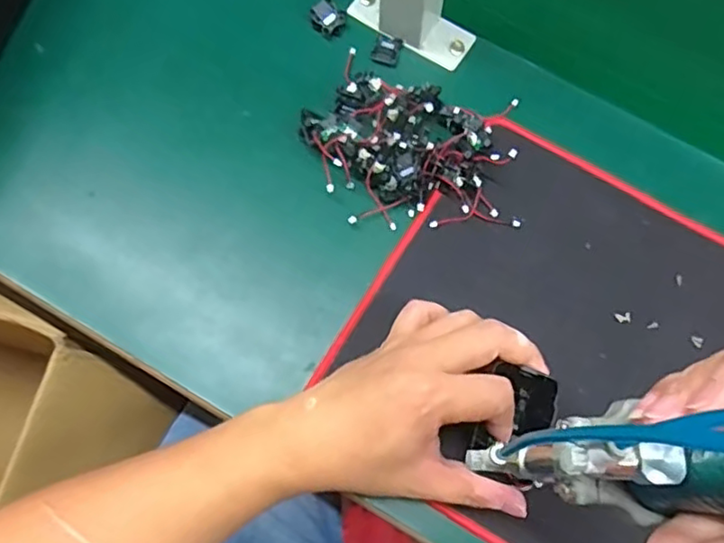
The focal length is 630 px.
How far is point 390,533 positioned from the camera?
96.8 cm

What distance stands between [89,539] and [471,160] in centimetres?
32.5

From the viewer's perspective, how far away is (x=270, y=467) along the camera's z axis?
35.1 cm

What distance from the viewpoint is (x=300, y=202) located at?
45.0 cm

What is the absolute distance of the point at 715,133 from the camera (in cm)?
53.0

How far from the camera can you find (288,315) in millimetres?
432

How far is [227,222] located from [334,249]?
0.261ft

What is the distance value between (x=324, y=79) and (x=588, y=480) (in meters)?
0.351

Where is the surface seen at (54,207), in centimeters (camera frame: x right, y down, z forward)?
(-21.6, -4.5, 45.7)

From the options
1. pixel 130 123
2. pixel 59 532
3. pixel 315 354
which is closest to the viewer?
pixel 59 532

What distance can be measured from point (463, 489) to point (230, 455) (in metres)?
0.135

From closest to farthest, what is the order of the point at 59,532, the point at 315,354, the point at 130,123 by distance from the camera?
the point at 59,532
the point at 315,354
the point at 130,123

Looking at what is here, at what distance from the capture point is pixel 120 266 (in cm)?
44.4

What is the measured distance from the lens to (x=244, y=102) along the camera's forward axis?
1.552 ft

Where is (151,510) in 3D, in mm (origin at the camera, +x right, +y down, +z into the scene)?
(-112, 128, 344)

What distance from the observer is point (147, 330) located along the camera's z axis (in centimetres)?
43.2

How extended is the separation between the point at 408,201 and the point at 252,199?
0.112 meters

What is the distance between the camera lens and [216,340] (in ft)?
1.415

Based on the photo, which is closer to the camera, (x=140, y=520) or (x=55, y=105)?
(x=140, y=520)

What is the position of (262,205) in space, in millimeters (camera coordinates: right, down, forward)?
(-70, -47, 455)

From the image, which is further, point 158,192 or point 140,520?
point 158,192

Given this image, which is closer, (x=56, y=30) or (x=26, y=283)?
(x=26, y=283)

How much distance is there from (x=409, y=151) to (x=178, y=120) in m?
0.173
